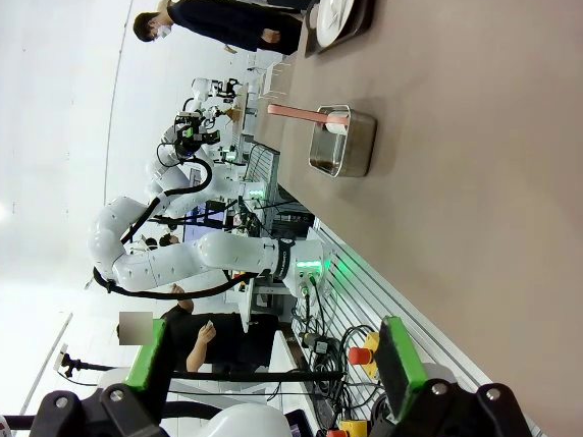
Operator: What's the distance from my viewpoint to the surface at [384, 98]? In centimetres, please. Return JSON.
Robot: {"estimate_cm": 59.2}
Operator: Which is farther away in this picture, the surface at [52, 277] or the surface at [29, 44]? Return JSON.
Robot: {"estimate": "surface at [52, 277]"}
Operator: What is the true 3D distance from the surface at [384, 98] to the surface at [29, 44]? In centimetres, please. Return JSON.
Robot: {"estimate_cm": 476.1}
